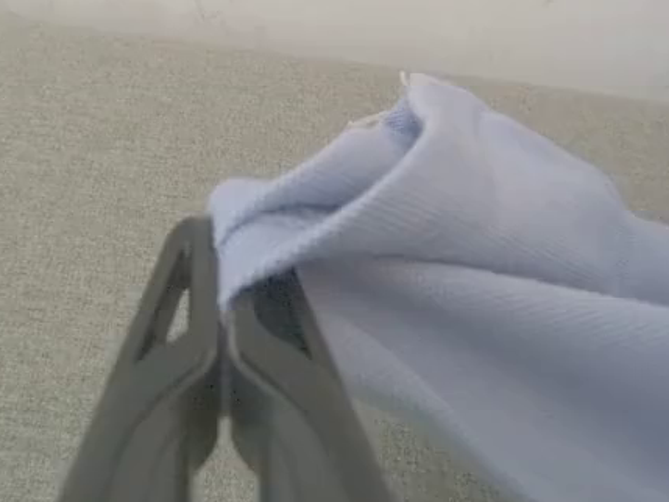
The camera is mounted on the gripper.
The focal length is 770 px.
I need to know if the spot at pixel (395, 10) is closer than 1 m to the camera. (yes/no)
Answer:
Yes.
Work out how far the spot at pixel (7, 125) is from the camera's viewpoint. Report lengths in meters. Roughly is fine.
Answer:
0.35
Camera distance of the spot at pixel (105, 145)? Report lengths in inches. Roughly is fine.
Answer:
14
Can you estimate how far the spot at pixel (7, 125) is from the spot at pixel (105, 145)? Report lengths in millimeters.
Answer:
50
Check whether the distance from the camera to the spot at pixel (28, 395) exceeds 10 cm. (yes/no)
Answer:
Yes.
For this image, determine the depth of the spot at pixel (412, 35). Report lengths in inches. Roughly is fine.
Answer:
23
